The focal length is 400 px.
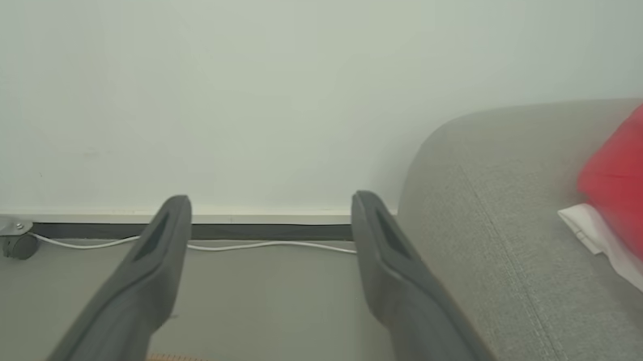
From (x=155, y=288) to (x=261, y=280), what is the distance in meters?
0.719

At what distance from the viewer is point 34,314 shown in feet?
2.273

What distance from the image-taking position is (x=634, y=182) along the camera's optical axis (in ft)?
0.931

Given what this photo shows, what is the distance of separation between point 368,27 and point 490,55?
19.6 cm

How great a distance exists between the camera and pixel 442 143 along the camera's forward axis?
20.08 inches

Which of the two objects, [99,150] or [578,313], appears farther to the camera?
[99,150]

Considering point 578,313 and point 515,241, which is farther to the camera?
point 515,241

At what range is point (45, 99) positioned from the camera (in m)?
0.680

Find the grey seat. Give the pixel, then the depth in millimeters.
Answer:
(491, 250), 346 millimeters

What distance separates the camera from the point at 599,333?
0.256 metres

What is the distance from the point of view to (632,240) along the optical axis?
266 mm

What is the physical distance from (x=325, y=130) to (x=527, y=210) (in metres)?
0.425

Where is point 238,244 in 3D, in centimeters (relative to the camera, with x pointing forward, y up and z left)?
(85.3, -14.1, 18.3)

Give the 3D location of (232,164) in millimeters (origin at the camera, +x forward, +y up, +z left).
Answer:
(769, 31, 179)

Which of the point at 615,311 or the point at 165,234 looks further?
the point at 615,311

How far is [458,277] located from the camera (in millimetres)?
368

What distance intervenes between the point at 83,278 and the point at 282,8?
0.661m

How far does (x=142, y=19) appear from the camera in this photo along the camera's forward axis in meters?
0.605
